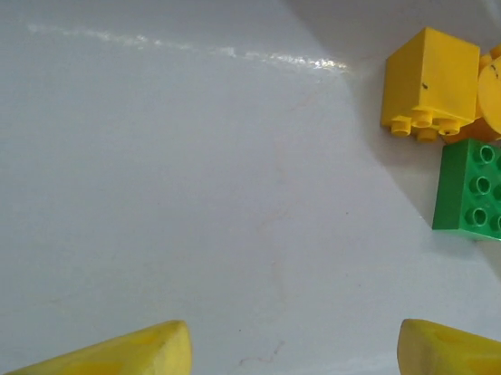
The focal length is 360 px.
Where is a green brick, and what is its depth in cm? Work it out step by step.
Location: (476, 178)
Edges: (470, 237), (483, 143)
Span in the image = √((483 - 470)² + (237 - 143)²) = 95 px
Actual span ≈ 4.7 cm
Depth = focal length · actual span / span in the image = 360 · 4.7 / 95 = 17.8 cm
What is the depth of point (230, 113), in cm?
16.1
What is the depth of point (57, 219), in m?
0.137
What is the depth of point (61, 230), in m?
0.137
